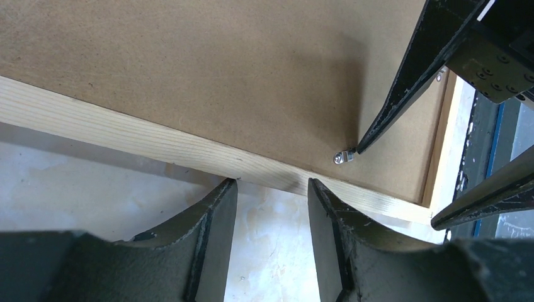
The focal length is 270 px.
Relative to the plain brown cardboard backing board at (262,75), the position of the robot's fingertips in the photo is lower.
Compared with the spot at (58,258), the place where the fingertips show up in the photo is higher.
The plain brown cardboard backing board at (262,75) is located 61 mm from the end effector's fingertips.
